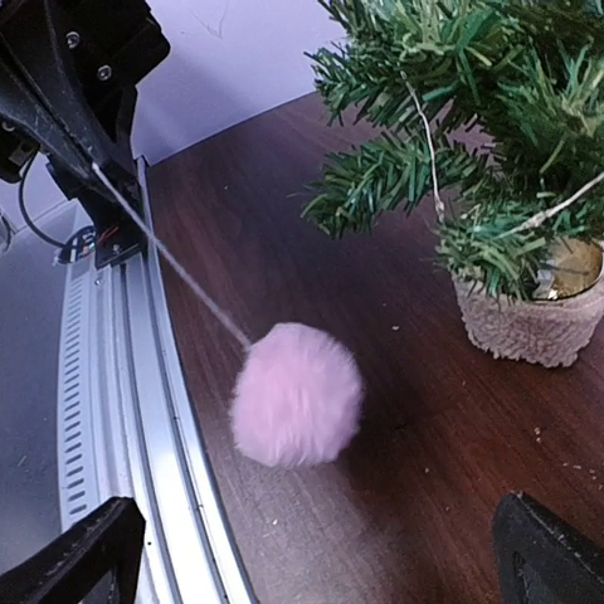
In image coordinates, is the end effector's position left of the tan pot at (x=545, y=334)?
yes

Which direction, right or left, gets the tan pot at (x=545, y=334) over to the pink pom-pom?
left

